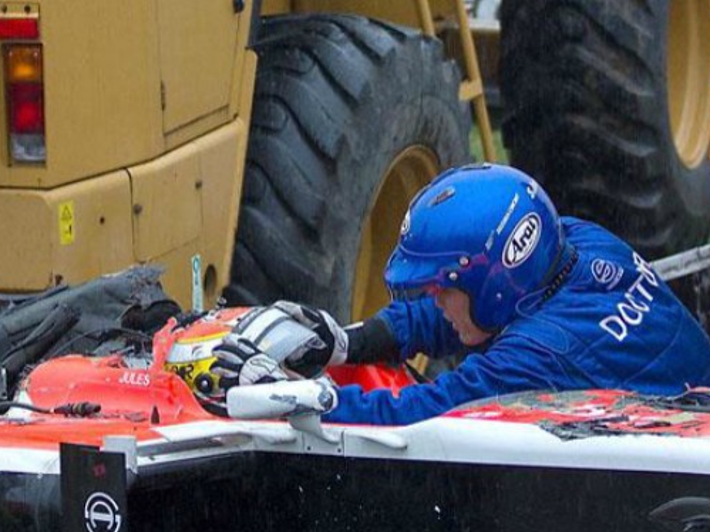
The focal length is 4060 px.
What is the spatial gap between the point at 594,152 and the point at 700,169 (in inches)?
50.9

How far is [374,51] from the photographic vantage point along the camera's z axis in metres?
11.8

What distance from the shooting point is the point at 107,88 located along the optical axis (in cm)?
964

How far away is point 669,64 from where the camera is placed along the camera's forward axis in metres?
16.9

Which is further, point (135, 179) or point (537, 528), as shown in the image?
point (135, 179)

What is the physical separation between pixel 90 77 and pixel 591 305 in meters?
1.75

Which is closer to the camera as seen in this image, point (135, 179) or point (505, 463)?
point (505, 463)

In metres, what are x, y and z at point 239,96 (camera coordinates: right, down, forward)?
(-0.31, -0.46, 10.99)

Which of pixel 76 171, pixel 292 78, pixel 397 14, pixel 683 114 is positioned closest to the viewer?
pixel 76 171

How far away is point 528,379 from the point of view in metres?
8.03

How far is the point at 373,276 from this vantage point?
42.4 ft

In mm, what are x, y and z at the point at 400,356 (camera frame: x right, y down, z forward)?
(104, 206, 9234)

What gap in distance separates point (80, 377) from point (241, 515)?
896 mm

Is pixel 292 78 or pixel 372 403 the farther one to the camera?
pixel 292 78

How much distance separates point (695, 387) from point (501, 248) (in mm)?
485

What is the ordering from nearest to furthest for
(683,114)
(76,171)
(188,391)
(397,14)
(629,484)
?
(629,484)
(188,391)
(76,171)
(397,14)
(683,114)

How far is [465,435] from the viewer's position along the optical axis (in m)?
7.05

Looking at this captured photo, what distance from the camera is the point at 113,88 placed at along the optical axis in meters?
9.67

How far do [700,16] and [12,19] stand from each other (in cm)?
779

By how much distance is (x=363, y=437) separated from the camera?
7170mm

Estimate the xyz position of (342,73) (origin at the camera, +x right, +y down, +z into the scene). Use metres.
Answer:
(-0.04, -0.55, 11.58)

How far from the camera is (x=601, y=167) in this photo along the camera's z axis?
1546 centimetres

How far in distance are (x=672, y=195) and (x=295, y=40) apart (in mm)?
4357
